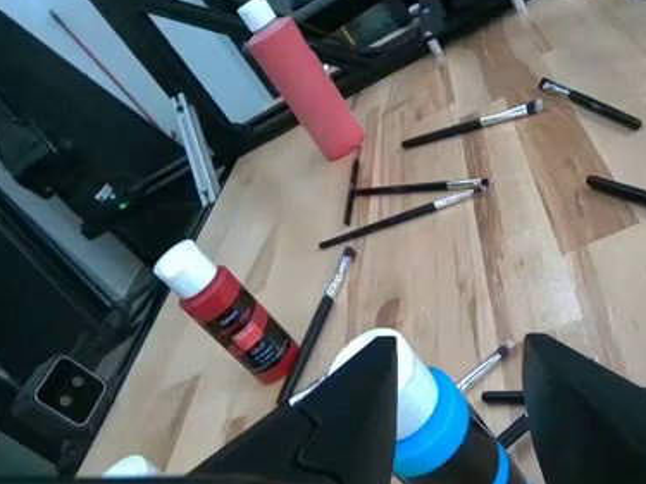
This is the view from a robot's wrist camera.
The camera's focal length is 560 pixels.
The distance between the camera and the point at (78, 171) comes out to 34.7 inches.
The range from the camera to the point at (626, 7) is 18.5 inches.
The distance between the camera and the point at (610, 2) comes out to 19.6 inches.
